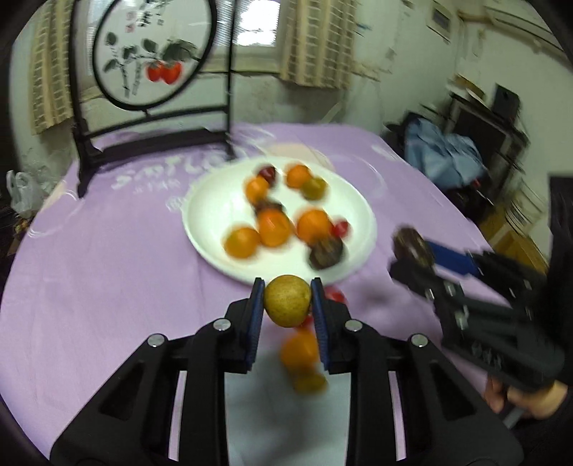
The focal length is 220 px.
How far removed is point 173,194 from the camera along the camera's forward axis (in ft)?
1.042

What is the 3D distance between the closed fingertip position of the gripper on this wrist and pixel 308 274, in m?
0.111

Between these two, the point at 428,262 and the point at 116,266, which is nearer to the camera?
the point at 428,262

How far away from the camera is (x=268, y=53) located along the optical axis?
78.3 cm

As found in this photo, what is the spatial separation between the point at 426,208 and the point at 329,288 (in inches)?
10.92

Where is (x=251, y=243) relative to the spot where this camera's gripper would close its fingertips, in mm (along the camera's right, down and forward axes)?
(-36, -18, 103)

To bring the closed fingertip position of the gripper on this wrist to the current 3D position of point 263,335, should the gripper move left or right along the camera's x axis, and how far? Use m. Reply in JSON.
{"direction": "left", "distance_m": 0.022}

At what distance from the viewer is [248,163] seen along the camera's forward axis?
0.361m

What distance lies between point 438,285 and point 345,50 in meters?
1.018

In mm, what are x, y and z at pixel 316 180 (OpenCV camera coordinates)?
(45, -72, 325)

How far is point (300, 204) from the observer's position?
0.335 metres

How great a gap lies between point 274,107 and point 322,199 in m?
0.850

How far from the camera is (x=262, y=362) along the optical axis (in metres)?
0.172

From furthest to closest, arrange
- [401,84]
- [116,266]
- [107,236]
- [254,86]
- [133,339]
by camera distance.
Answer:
[401,84] > [254,86] > [107,236] > [116,266] > [133,339]

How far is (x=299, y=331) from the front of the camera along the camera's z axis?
0.196 m

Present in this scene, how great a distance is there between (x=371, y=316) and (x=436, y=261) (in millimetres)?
102

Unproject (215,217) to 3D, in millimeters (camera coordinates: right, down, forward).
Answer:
(-97, -15, 291)

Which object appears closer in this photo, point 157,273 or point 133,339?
point 133,339

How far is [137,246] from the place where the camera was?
0.787 feet

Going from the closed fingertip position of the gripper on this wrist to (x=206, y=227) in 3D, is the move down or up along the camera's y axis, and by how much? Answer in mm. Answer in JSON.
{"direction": "up", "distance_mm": 36}

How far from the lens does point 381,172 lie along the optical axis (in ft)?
1.402

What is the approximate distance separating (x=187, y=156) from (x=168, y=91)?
5.75 inches

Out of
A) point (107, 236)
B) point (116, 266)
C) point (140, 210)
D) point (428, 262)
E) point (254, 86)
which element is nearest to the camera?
point (428, 262)

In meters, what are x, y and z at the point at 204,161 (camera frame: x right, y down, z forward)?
(-0.162, -0.132, 0.401)

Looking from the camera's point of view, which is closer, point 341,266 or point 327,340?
point 327,340

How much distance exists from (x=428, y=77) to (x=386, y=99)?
417 mm

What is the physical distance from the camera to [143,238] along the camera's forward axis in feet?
0.825
